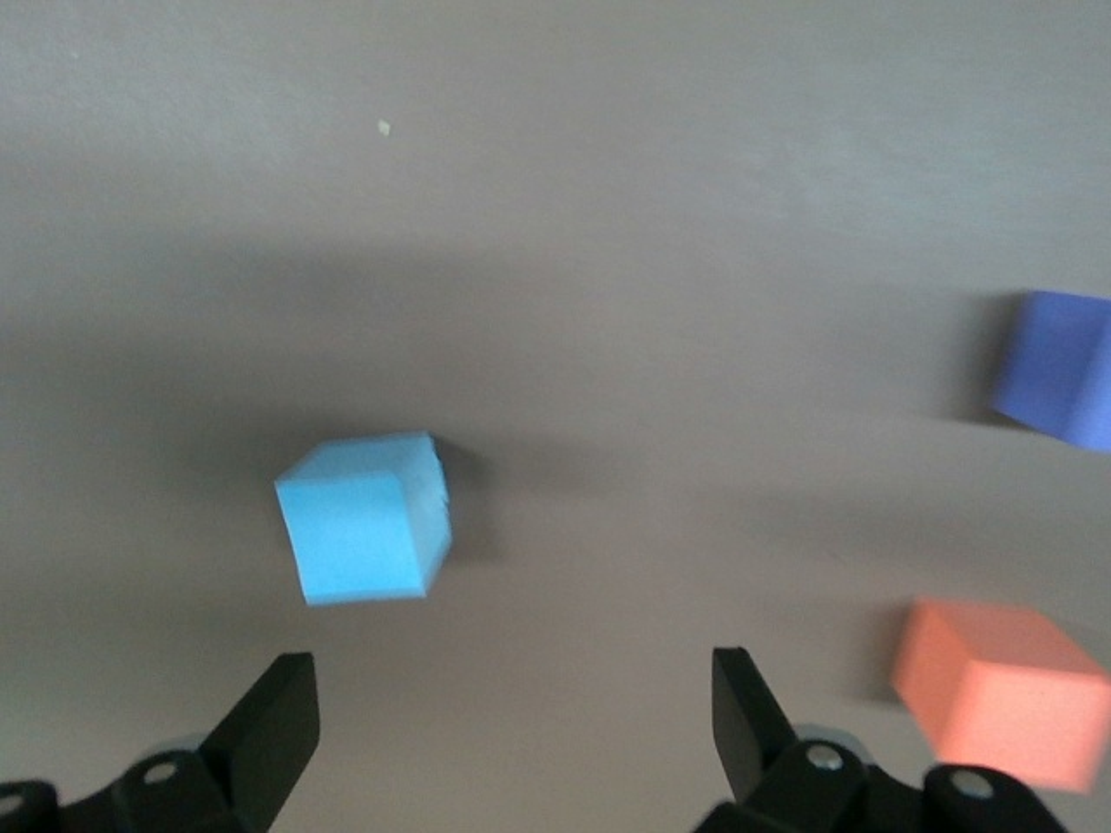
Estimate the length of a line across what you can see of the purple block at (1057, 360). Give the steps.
Real size: about 6.2 cm
Endpoints: (1050, 433), (1065, 294)
Size in the image = sqrt((1065 - 1050)^2 + (433 - 294)^2) = 140 px
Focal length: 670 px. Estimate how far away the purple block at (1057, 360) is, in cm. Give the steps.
Depth = focal length * real size / size in the image = 670 * 6.2 / 140 = 29.7 cm
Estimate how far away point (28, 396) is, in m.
0.357
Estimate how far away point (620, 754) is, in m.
0.401
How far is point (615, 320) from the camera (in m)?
0.328
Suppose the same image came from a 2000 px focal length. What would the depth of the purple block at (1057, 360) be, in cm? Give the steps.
Depth = focal length * real size / size in the image = 2000 * 6.2 / 140 = 88.6 cm
